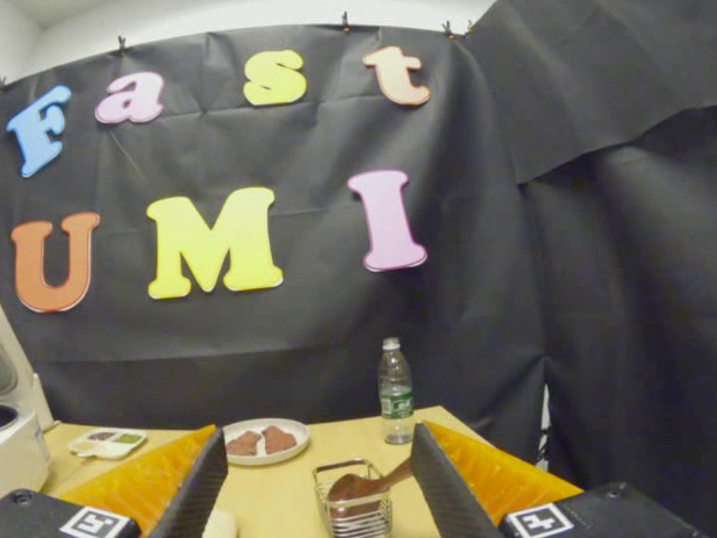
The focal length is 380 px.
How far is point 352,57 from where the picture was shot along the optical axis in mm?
1098

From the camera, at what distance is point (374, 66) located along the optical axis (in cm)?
109.2

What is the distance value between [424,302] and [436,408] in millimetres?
327

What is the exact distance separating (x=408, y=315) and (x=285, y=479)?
59.1 centimetres

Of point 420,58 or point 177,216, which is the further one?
point 420,58

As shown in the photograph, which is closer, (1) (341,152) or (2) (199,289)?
(2) (199,289)

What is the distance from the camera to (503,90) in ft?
3.387

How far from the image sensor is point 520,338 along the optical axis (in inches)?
39.16

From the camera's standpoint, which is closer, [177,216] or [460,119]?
[177,216]

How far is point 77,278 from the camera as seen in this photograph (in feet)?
2.629

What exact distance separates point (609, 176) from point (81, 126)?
1.476 meters

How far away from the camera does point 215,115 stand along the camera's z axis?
98.0 centimetres

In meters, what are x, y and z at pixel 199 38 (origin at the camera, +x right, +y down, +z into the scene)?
(-0.522, -0.937, 0.982)

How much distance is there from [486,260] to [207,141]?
896mm

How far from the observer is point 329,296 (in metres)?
0.956

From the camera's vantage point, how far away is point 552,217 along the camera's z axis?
0.942 m

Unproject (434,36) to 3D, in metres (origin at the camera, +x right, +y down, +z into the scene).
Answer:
(0.325, -1.018, 1.154)

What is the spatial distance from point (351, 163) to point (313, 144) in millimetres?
131

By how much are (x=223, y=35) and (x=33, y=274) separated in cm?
109.6

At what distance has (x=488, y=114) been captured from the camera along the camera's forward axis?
3.562 ft

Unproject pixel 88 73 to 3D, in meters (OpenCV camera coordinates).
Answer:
(-0.878, -0.782, 0.839)
